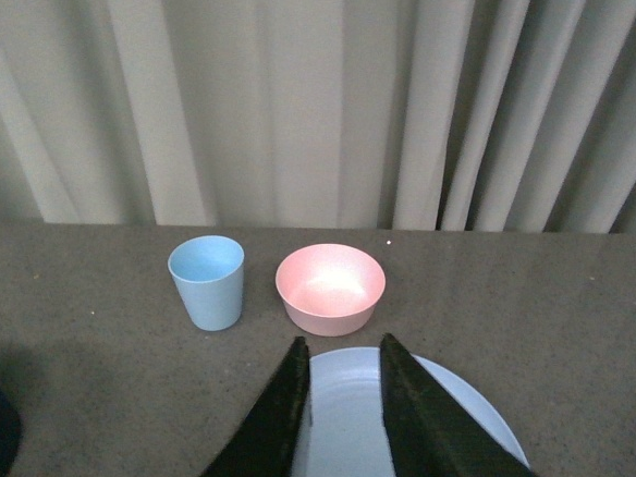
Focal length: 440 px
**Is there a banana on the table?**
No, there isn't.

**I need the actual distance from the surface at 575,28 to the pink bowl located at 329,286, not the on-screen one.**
about 395 mm

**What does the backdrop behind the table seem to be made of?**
It seems to be made of pale fabric, hanging in folds like a curtain.

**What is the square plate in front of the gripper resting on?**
The plate is actually round, and it is resting on a dark grey-brown surface.

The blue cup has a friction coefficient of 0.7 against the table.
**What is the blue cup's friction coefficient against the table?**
It is 0.7.

